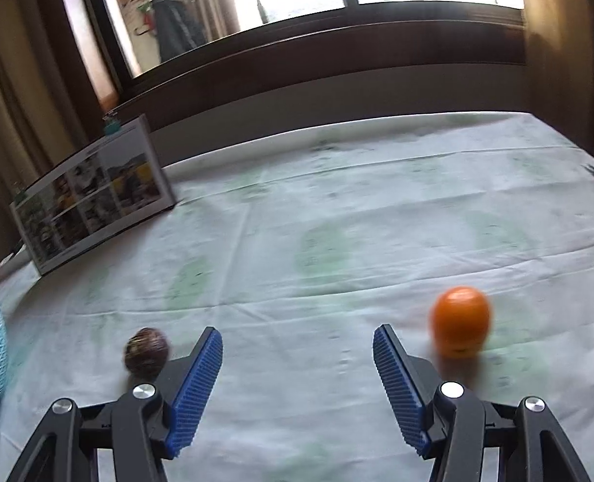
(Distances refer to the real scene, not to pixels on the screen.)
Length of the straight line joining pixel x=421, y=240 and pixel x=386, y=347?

Estimated: 150 millimeters.

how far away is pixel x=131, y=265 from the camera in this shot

The depth is 312 millimeters.

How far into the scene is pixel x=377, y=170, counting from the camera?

Looks like 328 millimeters.

